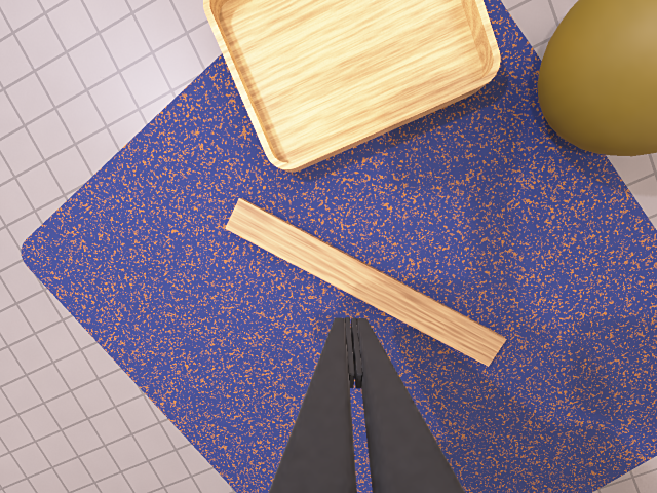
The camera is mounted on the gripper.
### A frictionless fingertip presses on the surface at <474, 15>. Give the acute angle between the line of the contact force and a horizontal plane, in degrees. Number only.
1

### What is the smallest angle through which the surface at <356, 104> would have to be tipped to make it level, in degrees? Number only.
0

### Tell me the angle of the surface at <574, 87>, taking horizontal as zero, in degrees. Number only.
77

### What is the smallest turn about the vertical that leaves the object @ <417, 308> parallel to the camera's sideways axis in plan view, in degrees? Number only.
28

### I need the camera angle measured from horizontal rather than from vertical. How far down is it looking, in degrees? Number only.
81

